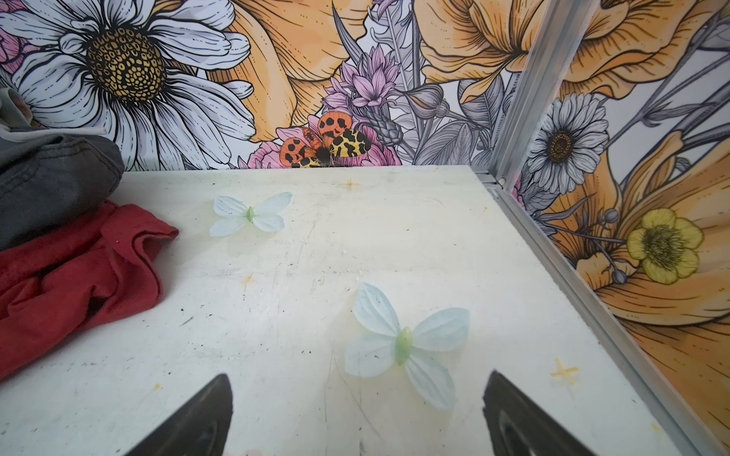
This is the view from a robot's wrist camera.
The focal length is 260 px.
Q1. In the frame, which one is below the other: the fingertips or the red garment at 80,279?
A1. The fingertips

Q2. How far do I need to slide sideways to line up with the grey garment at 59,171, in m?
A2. Left by 0.255 m

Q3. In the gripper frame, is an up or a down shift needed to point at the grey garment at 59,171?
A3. Up

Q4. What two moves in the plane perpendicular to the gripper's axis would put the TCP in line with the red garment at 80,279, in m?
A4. Left by 0.228 m, down by 0.033 m

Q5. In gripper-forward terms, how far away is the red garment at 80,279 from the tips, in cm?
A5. Roughly 11.6 cm

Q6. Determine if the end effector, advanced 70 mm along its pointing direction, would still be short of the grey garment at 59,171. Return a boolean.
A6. True

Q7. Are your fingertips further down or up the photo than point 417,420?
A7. Up

